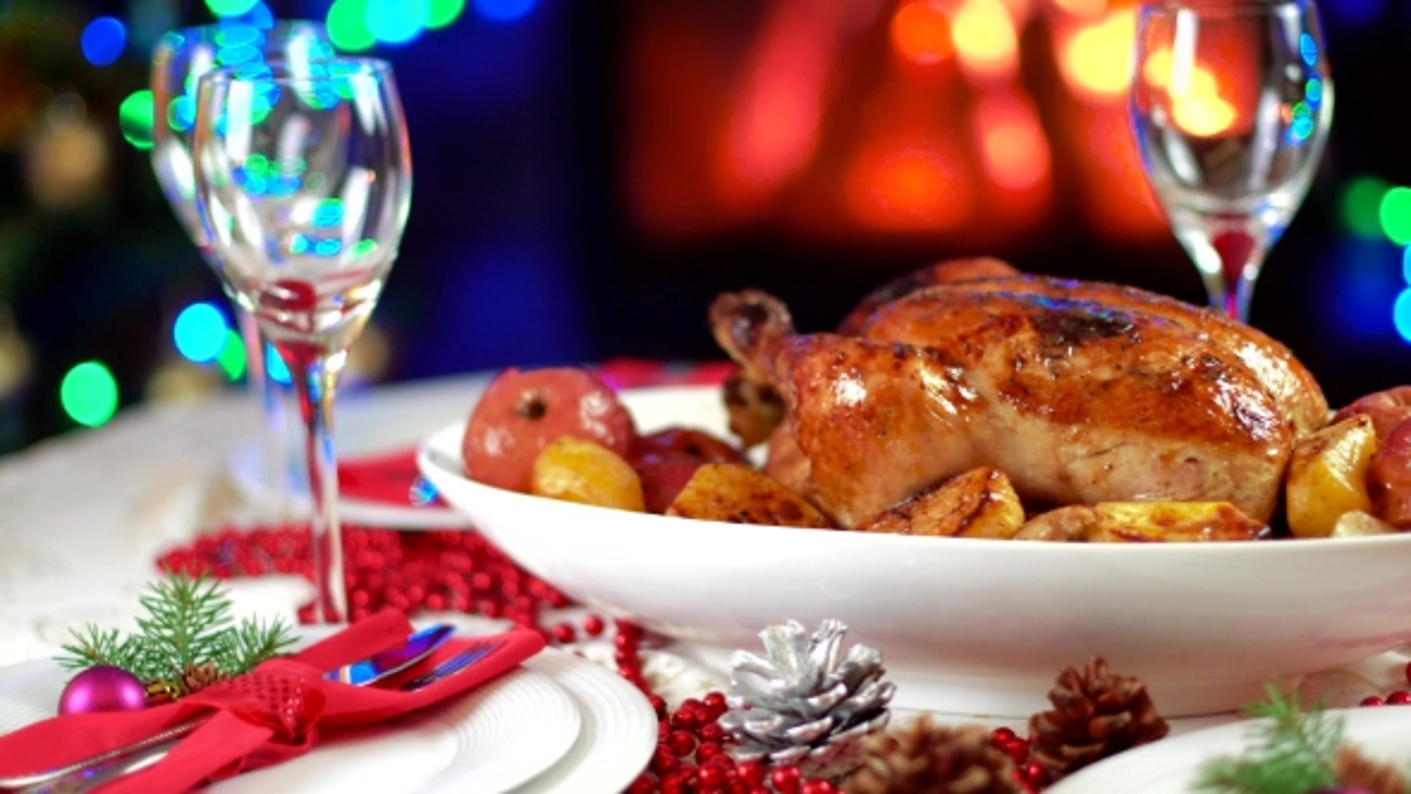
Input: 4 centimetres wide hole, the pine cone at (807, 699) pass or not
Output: no
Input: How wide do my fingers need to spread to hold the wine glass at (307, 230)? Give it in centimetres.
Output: 7.0 centimetres
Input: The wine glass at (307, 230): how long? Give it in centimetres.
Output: 19.7 centimetres
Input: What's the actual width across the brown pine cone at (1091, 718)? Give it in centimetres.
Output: 3.7 centimetres
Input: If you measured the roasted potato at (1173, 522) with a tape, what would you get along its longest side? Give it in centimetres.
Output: 5.4 centimetres
